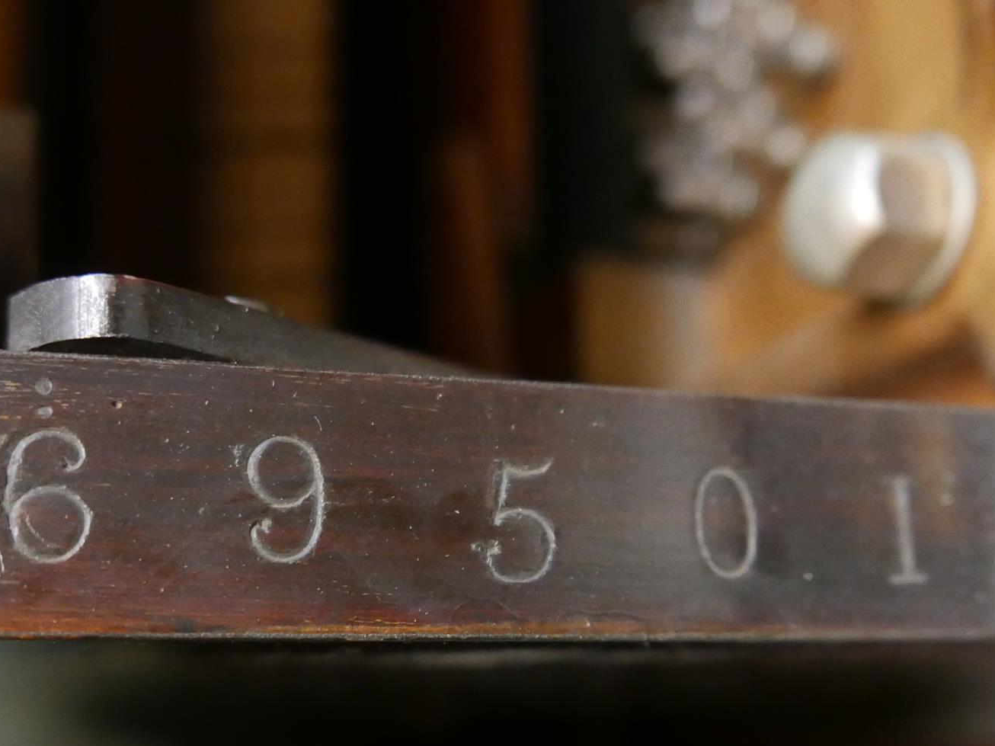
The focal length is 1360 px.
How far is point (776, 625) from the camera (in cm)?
7.2
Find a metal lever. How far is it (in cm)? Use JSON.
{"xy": [191, 328], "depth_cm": 6.5}
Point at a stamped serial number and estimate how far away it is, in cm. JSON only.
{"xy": [490, 549], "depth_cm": 6.7}
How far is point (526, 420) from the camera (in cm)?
6.8
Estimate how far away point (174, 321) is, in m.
0.065
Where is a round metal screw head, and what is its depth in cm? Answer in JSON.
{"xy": [881, 215], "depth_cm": 9.2}
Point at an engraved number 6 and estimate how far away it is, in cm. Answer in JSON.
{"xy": [42, 493], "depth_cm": 6.1}
